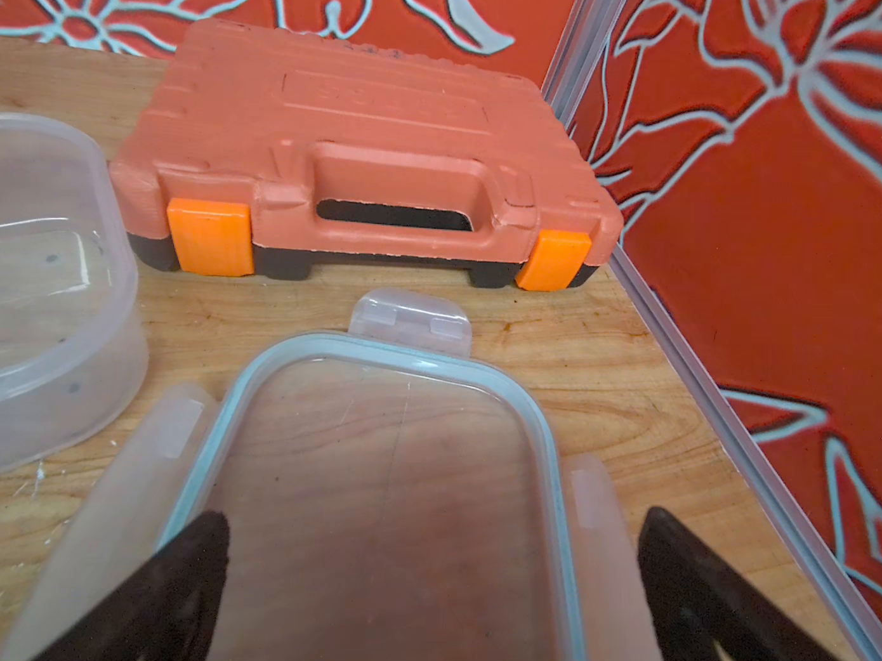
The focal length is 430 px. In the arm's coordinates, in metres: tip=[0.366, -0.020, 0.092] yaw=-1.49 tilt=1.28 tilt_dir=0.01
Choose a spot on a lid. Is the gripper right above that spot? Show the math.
Lid: at (372, 455)
Where the gripper would land: (385, 616)
Gap right in the image ≈ -0.011 m
Gap up in the image ≈ 0.052 m
Image right, in the arm's axes = (cos(yaw), sin(yaw)) = (cos(-1.49), sin(-1.49)) = (0.081, -0.997)
Image up, in the arm's axes = (-sin(yaw), cos(yaw)) = (0.997, 0.081)
Move = gap right × image right + gap up × image up = -0.011 × (0.081, -0.997) + 0.052 × (0.997, 0.081) = (0.051, 0.015) m
Goal = tip + move = (0.366, -0.020) + (0.051, 0.015) = (0.417, -0.005) m
Distance to move = √(0.051² + 0.015²) = 0.053 m
Lined up (within 0.02 m)? 0.053 ≥ 0.02, so no
